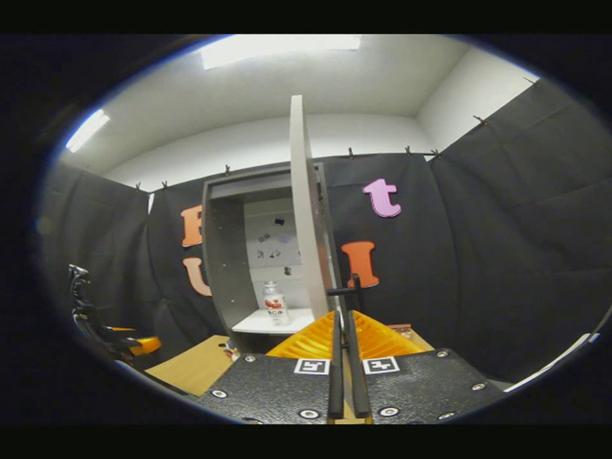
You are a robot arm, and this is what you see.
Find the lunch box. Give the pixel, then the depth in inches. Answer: lunch box not visible
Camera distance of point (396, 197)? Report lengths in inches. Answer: 40.8 inches
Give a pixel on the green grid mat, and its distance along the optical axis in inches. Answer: not in view
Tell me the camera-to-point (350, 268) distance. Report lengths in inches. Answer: 39.4 inches
